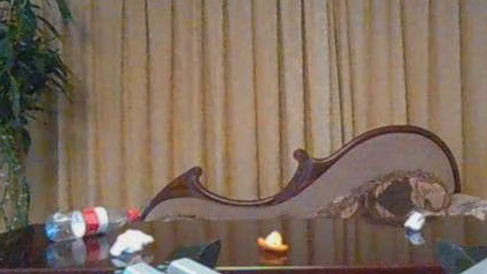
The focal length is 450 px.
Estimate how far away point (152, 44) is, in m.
2.960
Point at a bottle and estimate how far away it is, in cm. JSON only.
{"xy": [93, 221], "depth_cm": 103.2}
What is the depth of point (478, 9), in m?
2.883
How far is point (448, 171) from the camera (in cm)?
231.8
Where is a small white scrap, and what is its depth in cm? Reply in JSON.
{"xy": [133, 238], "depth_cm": 87.5}
